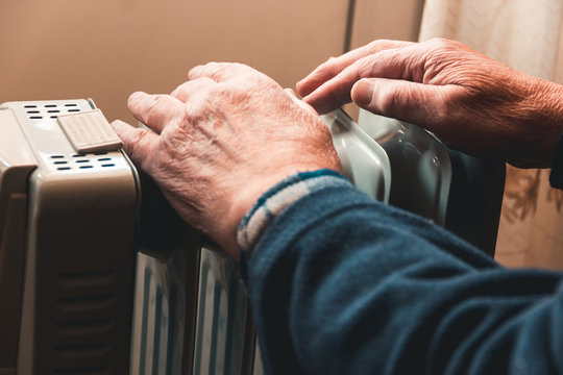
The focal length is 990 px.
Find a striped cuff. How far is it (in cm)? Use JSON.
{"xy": [283, 203], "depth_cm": 65.8}
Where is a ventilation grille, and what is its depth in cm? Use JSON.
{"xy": [81, 161], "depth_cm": 75.9}
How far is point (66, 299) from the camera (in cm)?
76.1
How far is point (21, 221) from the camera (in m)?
0.746
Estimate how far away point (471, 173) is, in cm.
87.2
